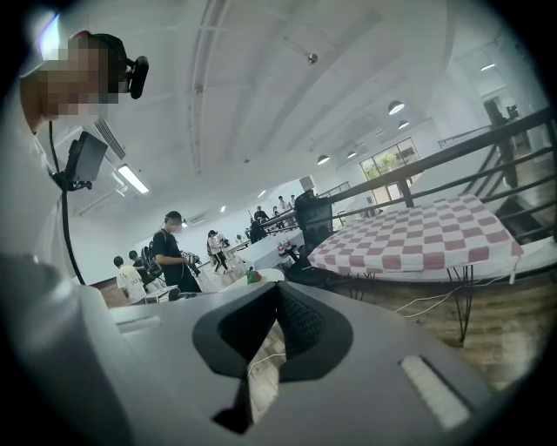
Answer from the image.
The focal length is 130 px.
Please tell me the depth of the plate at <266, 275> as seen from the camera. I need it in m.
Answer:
It's 0.350 meters away.
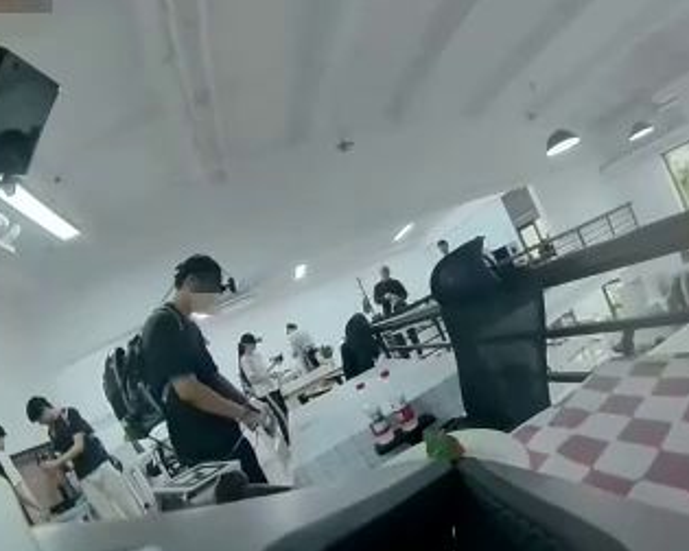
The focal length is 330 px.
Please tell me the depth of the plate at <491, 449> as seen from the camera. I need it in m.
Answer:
It's 0.271 meters away.
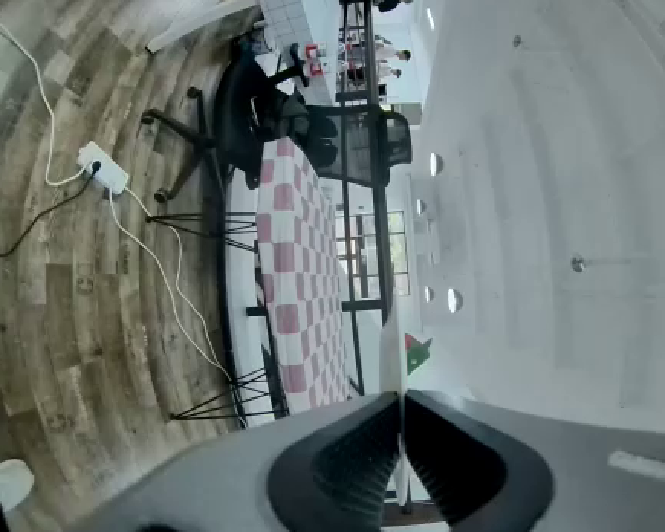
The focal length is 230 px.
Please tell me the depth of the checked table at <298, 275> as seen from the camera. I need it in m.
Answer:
It's 0.783 meters away.
